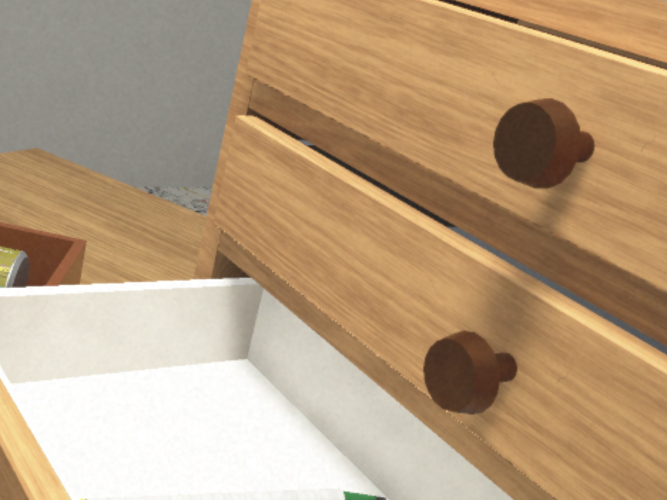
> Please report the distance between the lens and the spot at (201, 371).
48.3 centimetres or so.
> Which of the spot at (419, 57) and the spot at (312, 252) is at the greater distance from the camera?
That would be the spot at (312, 252).
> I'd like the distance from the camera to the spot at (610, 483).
About 28.3 centimetres from the camera.
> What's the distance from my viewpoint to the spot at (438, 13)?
I'd estimate 33.7 centimetres.
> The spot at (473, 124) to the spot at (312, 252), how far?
Around 10.8 centimetres, point to point.
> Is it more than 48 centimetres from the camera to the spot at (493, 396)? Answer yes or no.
No.
